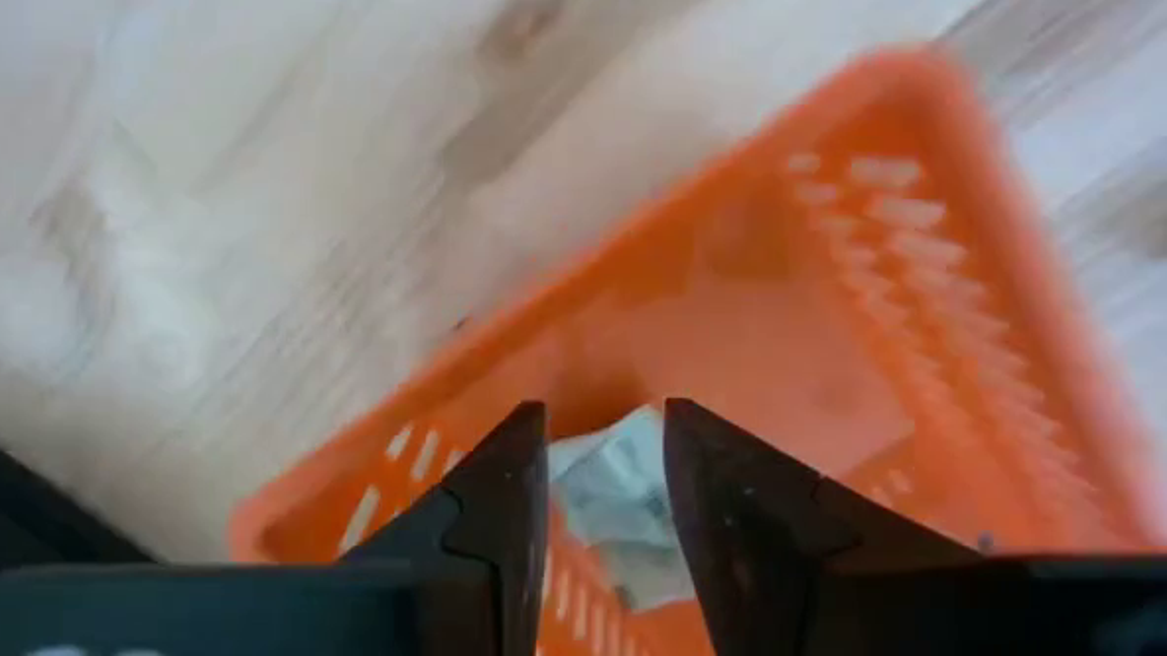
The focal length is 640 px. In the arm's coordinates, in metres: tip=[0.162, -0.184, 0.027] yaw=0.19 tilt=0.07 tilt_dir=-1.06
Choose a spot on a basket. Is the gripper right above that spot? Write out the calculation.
Basket: at (854, 243)
Going straight down, the gripper lands at: (584, 335)
Offset right in the picture ≈ 0.056 m
Offset up in the picture ≈ 0.021 m
Picture right, in the arm's axes = (cos(yaw), sin(yaw)) = (cos(0.19), sin(0.19)) = (0.982, 0.189)
Picture up, in the arm's axes = (-sin(yaw), cos(yaw)) = (-0.189, 0.982)
Move = offset right · picture right + offset up · picture up = 0.056 · (0.982, 0.189) + 0.021 · (-0.189, 0.982) = (0.051, 0.031) m
Target = tip + move = (0.162, -0.184) + (0.051, 0.031) = (0.213, -0.153) m
Distance to move = √(0.051² + 0.031²) = 0.060 m
Lined up (within 0.02 m)? 0.060 ≥ 0.02, so no
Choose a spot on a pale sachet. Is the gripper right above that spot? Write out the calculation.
Pale sachet: at (606, 495)
Going straight down, the gripper lands at: (584, 335)
Offset right in the picture ≈ 0.003 m
Offset up in the picture ≈ -0.026 m
Picture right, in the arm's axes = (cos(yaw), sin(yaw)) = (cos(0.19), sin(0.19)) = (0.982, 0.189)
Picture up, in the arm's axes = (-sin(yaw), cos(yaw)) = (-0.189, 0.982)
Move = offset right · picture right + offset up · picture up = 0.003 · (0.982, 0.189) + (-0.026) · (-0.189, 0.982) = (0.008, -0.025) m
Target = tip + move = (0.162, -0.184) + (0.008, -0.025) = (0.170, -0.209) m
Distance to move = √(0.008² + (-0.025)²) = 0.026 m
Lined up (within 0.02 m)? 0.026 ≥ 0.02, so no
